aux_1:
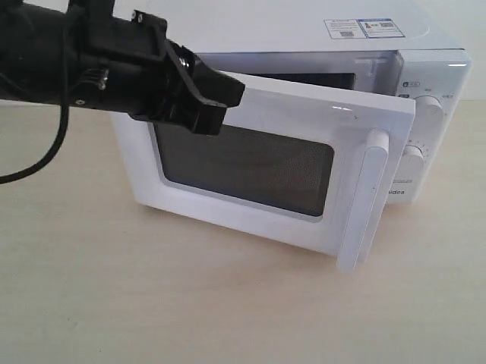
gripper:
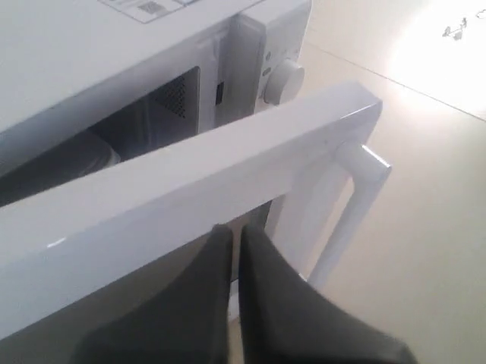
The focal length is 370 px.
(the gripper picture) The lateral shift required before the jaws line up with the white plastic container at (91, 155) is 0.140 metres left.
